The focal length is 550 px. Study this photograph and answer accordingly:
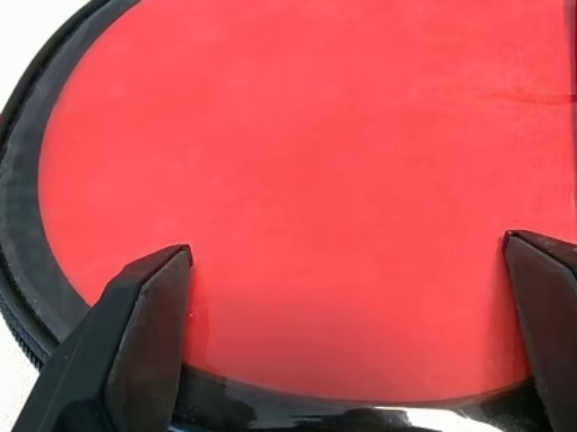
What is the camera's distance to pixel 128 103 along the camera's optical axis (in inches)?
6.80

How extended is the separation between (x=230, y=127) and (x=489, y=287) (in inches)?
3.44

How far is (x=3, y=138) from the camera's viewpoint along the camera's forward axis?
0.168 metres

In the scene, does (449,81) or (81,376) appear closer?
(81,376)

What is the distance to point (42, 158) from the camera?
16.3cm

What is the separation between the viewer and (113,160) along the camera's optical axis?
6.36 inches

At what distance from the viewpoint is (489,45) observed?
16.7 cm

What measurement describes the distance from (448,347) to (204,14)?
13.6cm

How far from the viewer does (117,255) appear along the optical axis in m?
0.141

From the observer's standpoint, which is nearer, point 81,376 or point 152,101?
point 81,376

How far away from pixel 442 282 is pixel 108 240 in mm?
85

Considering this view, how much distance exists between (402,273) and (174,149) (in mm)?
76

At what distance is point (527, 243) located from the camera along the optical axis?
0.384 ft

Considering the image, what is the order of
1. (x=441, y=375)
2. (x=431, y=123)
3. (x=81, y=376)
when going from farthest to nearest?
(x=431, y=123)
(x=441, y=375)
(x=81, y=376)

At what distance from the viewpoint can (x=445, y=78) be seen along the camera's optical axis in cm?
16.4

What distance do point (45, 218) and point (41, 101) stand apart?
46 mm

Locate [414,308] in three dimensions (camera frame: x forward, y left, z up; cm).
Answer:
(12.5, -2.9, -2.1)

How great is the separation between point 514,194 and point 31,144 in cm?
13.8

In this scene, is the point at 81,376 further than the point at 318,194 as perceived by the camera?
No

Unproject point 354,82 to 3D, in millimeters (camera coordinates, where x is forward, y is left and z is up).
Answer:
(168, -20, 40)

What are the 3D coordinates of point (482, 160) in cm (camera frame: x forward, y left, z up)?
(14.6, -5.2, 1.5)

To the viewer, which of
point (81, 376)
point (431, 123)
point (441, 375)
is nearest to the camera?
point (81, 376)

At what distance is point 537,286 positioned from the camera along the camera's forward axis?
0.359 ft
